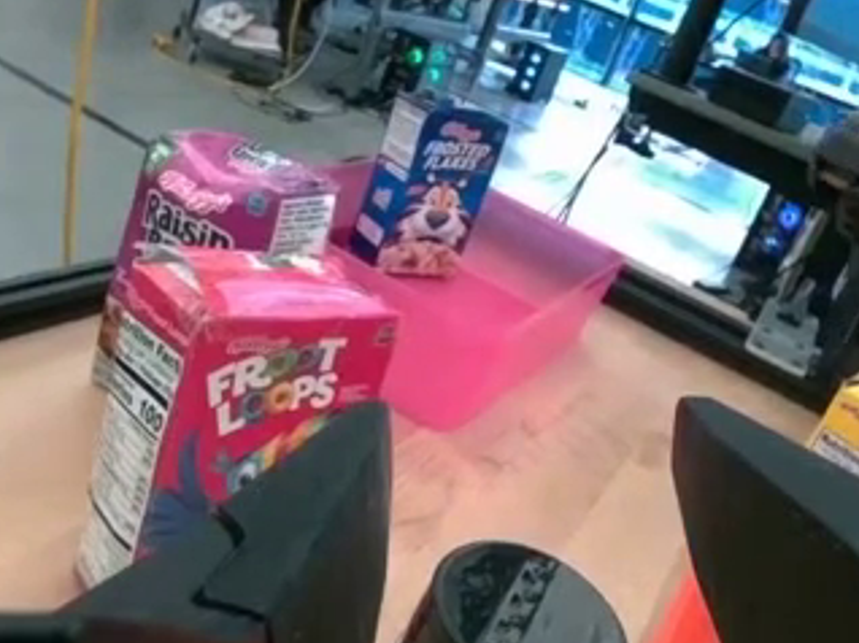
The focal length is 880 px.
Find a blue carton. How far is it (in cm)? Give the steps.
Position in the image: (428, 187)
Edges: (374, 172), (479, 207)
Size in pixels = √((479 - 374)² + (207 - 172)²) = 111 px
True size ≈ 7.9 cm
Depth = focal length · true size / size in pixels = 880 · 7.9 / 111 = 62.6 cm
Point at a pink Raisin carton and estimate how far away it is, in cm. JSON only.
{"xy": [230, 198], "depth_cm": 33.5}
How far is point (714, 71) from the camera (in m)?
1.228
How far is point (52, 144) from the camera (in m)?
2.919
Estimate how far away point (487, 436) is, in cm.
47.2
